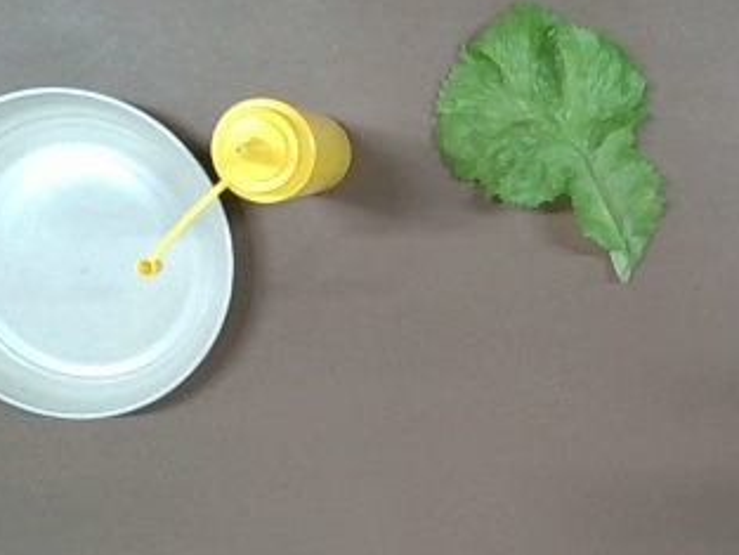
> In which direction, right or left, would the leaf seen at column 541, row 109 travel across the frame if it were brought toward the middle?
left
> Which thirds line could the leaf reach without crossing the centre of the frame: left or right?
right
